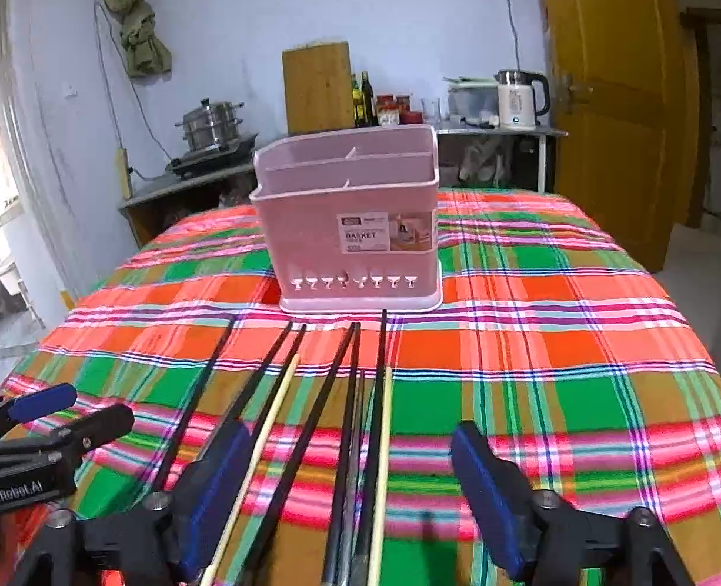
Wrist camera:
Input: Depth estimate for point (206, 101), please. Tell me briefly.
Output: I'd say 131.4 cm.
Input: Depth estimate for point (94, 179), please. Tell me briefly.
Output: I'd say 113.4 cm.
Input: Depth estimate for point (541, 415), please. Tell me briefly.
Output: I'd say 19.2 cm.
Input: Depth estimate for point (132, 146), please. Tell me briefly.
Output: I'd say 134.2 cm.
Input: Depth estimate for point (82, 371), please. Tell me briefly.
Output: I'd say 28.7 cm.
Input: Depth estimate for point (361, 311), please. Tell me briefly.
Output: I'd say 31.4 cm.
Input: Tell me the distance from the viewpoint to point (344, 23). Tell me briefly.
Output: It's about 136.7 cm away.
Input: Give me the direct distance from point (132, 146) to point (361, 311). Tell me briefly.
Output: Estimated: 163.5 cm.
